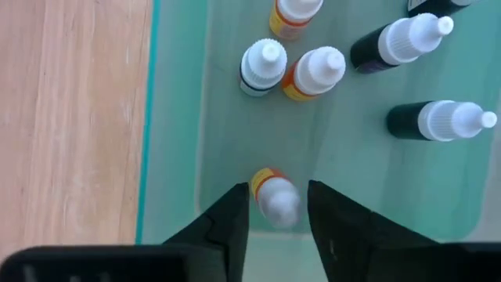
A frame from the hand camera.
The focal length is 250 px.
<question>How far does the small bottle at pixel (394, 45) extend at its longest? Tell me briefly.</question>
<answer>4.5 centimeters.</answer>
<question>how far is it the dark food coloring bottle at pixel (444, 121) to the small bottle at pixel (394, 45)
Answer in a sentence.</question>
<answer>It's about 3.8 centimeters.</answer>
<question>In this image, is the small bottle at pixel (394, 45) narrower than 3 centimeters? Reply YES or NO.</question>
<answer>YES</answer>
